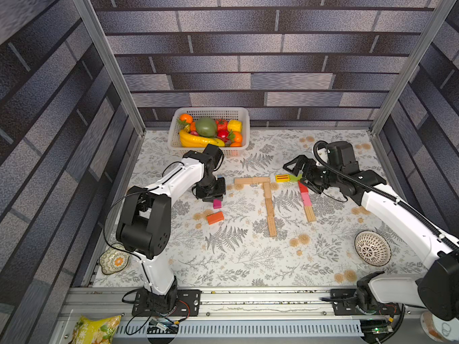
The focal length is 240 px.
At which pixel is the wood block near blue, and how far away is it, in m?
(267, 186), 1.017 m
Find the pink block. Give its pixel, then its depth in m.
(306, 201), 0.974 m
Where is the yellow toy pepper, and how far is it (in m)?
(236, 125), 1.160 m
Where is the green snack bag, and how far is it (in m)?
(88, 334), 0.673 m
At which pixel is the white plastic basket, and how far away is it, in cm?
(242, 113), 117.1 cm
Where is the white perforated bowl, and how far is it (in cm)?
(372, 246), 84.9 cm
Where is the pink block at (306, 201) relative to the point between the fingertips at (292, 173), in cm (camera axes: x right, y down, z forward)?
8.7, 12.4, 15.5
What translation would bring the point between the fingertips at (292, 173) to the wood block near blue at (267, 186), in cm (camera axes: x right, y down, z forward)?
-6.6, 7.2, 19.9
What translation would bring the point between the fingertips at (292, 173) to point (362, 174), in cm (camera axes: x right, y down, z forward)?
12.9, -1.9, -22.1
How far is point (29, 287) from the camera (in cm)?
63.3
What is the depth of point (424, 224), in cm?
47.1
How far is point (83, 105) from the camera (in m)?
0.830
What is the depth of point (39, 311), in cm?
66.4
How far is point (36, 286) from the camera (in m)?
0.655
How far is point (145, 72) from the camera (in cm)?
103.0
